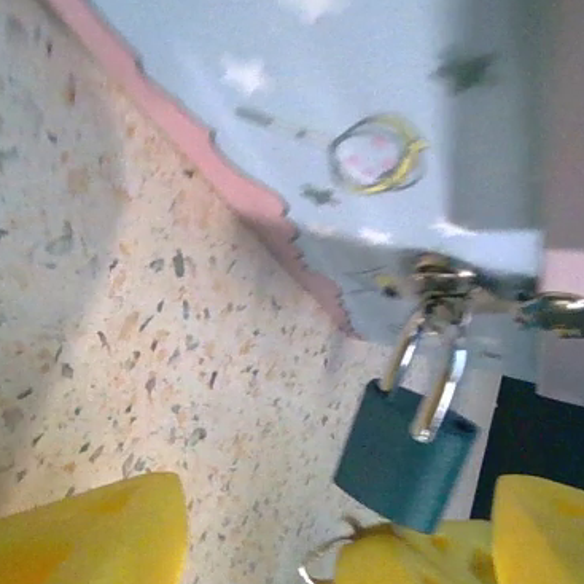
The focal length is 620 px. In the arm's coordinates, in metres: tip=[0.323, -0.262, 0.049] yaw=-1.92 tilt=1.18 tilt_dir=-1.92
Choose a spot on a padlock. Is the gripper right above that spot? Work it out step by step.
Padlock: at (409, 443)
Spot straight below the gripper: (130, 437)
Gap right in the picture ≈ 0.031 m
Gap up in the picture ≈ -0.012 m
Picture right, in the arm's axes = (cos(yaw), sin(yaw)) = (cos(-1.92), sin(-1.92)) = (-0.342, -0.940)
Picture up, in the arm's axes = (-sin(yaw), cos(yaw)) = (0.940, -0.342)
Move = gap right × picture right + gap up × picture up = 0.031 × (-0.342, -0.940) + (-0.012) × (0.940, -0.342) = (-0.022, -0.025) m
New position = tip + move = (0.323, -0.262) + (-0.022, -0.025) = (0.301, -0.287) m
Distance to move = √((-0.022)² + (-0.025)²) = 0.033 m
Lined up (within 0.02 m)? 0.033 ≥ 0.02, so no
